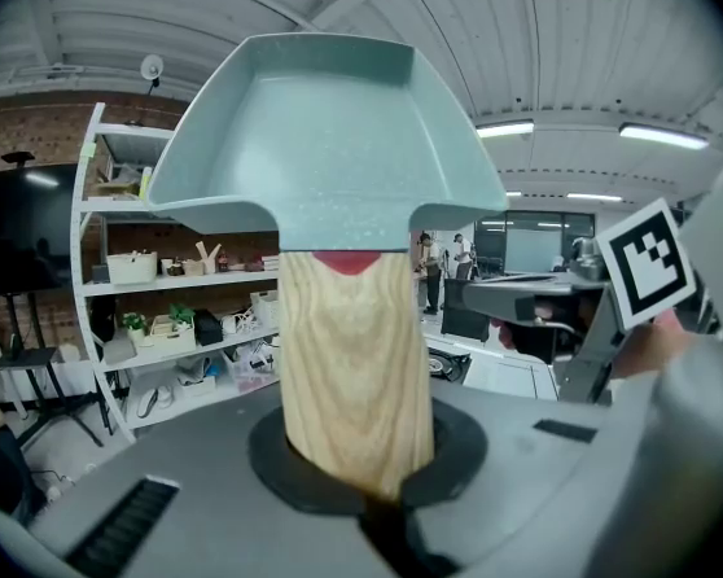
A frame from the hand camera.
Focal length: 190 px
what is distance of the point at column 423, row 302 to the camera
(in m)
4.130
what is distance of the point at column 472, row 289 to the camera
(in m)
0.191
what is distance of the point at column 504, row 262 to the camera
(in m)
4.826
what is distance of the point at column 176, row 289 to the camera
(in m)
1.271
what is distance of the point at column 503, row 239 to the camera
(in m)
4.766
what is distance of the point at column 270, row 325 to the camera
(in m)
1.395
